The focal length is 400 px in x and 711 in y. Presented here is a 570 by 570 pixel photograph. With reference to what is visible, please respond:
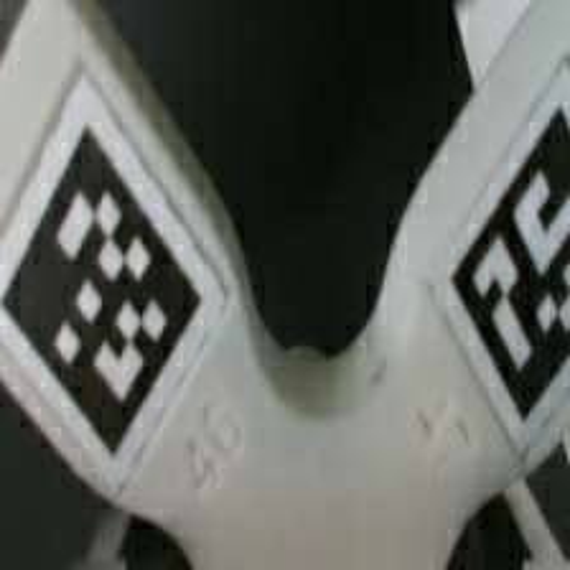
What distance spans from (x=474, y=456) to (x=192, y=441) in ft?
0.154

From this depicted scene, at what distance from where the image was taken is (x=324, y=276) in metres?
0.127

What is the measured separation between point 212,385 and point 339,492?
24 millimetres

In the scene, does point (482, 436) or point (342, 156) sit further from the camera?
point (342, 156)

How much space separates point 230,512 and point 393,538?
0.029 m

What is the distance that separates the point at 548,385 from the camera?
65 millimetres

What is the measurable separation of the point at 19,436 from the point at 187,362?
10.3 cm

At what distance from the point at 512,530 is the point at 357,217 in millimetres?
66

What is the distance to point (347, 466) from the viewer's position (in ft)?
0.222

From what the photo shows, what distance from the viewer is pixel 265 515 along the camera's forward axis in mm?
69

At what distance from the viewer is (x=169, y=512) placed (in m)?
0.067

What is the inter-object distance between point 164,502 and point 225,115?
70 millimetres

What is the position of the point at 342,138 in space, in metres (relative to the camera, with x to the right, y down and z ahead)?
(0.016, -0.024, 0.120)

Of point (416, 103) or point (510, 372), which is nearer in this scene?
point (510, 372)

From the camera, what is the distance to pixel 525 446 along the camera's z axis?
0.067 meters

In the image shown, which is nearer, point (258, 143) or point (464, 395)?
point (464, 395)

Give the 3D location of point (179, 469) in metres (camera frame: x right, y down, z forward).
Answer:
(-0.018, 0.017, 0.065)

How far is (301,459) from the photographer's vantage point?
6.7 centimetres

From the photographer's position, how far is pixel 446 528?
0.072 m

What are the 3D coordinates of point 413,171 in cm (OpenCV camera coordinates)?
(3.8, -1.9, 12.2)

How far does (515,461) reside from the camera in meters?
0.068
